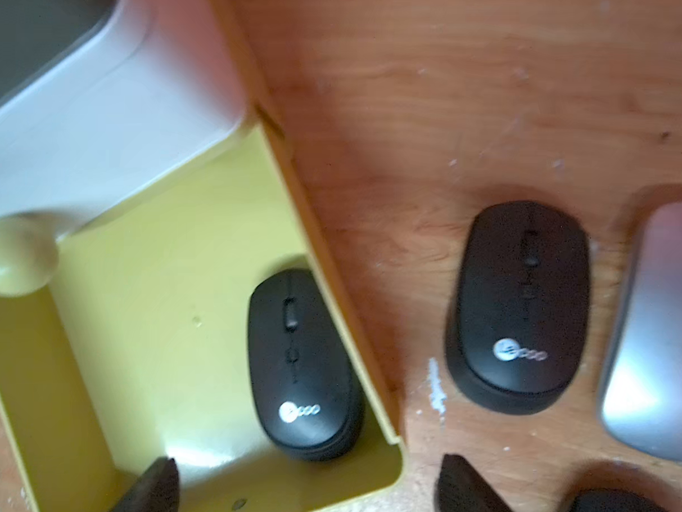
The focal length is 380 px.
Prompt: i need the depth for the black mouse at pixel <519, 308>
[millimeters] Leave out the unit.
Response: 176

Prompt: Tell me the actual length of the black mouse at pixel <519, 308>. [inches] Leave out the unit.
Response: 3.8

